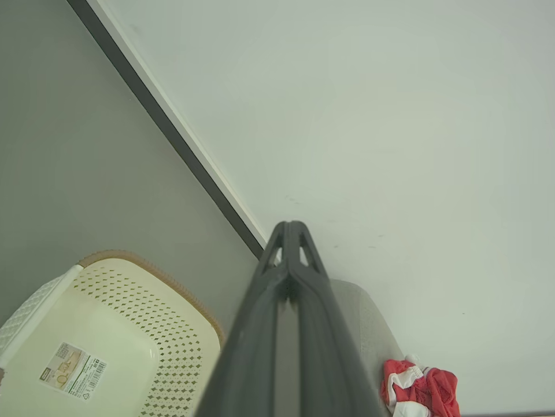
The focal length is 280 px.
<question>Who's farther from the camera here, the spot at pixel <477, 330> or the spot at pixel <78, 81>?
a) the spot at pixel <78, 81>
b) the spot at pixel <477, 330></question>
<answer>b</answer>
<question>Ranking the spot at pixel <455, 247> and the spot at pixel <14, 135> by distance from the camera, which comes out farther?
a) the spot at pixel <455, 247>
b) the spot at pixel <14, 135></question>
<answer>a</answer>
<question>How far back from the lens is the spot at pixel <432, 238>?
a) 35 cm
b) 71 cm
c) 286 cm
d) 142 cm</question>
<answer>b</answer>
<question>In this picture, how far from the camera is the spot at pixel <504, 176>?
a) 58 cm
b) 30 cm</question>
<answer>a</answer>
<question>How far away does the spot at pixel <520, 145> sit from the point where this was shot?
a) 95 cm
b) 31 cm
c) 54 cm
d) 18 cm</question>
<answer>c</answer>
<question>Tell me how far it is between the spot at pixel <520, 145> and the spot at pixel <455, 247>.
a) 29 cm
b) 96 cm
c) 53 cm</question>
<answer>a</answer>
